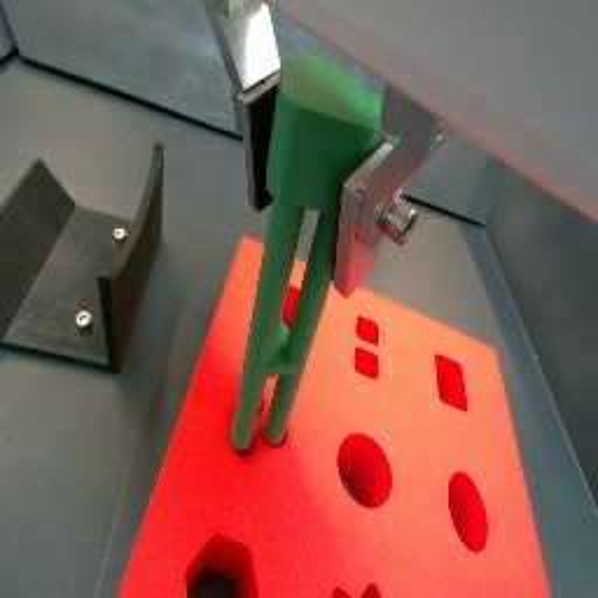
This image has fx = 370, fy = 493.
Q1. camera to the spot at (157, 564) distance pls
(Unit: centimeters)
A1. 16.8 cm.

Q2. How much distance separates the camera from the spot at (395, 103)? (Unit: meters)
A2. 0.098 m.

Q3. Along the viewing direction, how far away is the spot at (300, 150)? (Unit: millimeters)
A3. 116 mm.

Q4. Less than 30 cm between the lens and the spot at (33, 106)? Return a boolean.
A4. False

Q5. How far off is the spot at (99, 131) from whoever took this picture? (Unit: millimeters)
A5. 403 mm.

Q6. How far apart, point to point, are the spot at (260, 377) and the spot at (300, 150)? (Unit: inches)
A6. 3.3 in.

